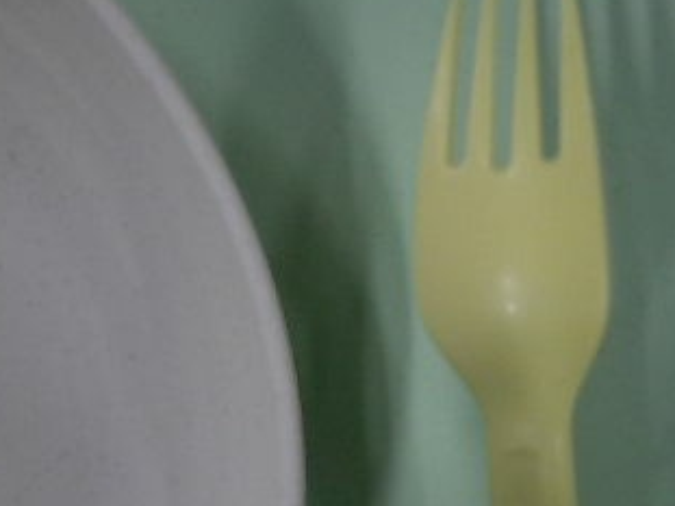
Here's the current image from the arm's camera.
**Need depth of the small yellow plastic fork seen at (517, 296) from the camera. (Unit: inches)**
5.9

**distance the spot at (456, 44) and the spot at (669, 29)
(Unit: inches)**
1.3

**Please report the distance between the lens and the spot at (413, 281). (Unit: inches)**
6.1

